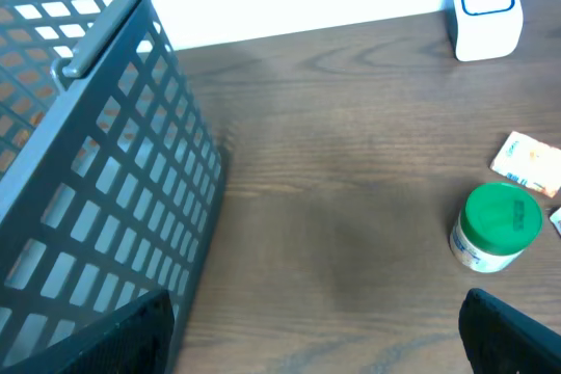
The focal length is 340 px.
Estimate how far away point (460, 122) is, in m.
0.465
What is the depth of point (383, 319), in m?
0.357
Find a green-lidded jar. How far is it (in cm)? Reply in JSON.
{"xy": [497, 228], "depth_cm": 30.3}
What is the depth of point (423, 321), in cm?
35.0
